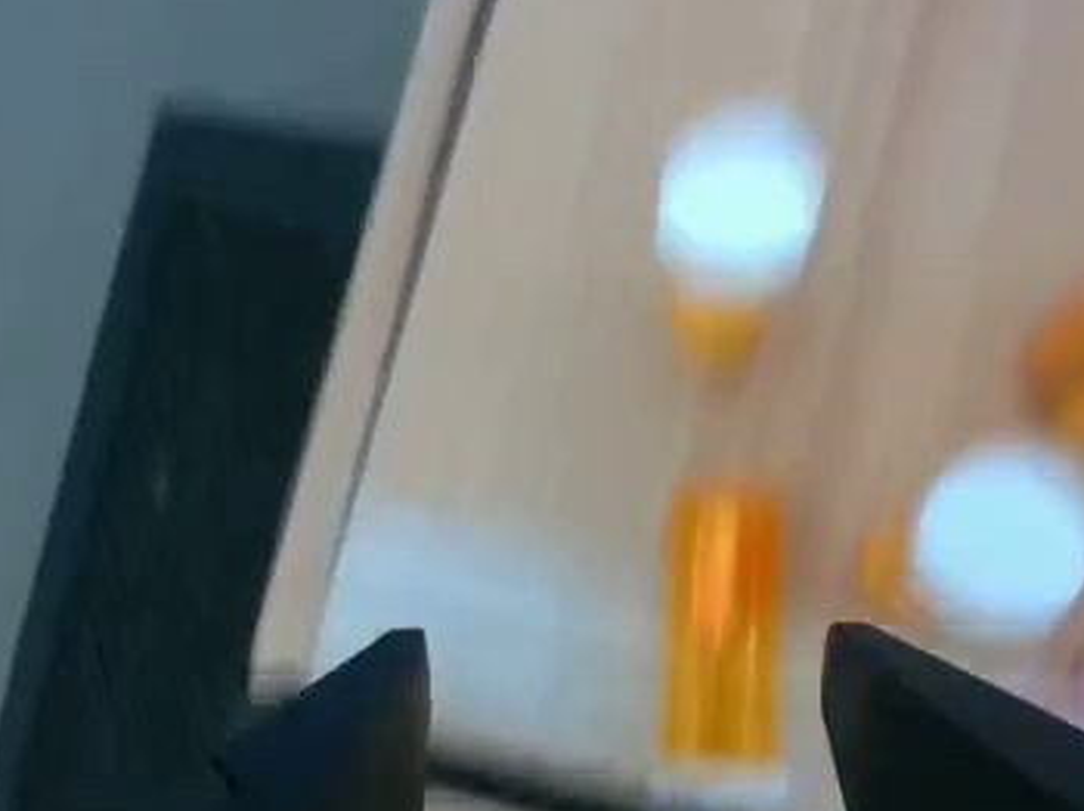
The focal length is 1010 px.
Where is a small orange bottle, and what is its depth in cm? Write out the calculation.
Pixel: (726, 524)
Edge pixels: (722, 778), (726, 484)
Size in pixels = √((726 − 722)² + (778 − 484)²) = 294 px
Physical size ≈ 6.1 cm
Depth = focal length × physical size / size in pixels = 1010 × 6.1 / 294 = 21.0 cm
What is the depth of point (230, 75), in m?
1.36
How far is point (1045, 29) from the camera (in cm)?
22.5
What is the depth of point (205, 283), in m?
0.70
